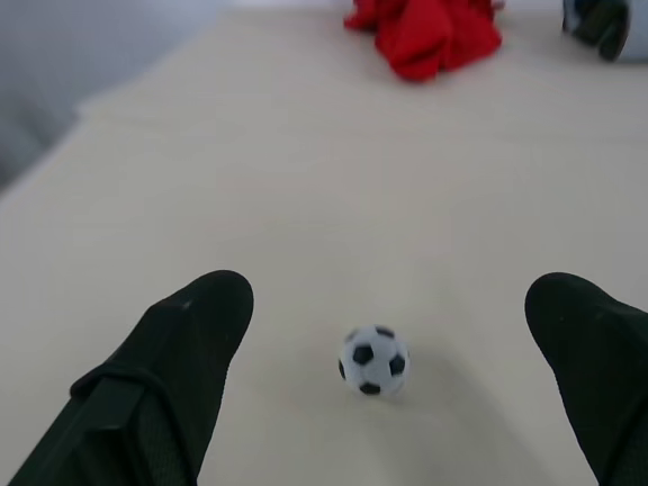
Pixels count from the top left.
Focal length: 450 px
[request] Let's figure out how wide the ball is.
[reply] 0.023 meters
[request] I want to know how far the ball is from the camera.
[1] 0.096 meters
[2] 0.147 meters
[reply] 2
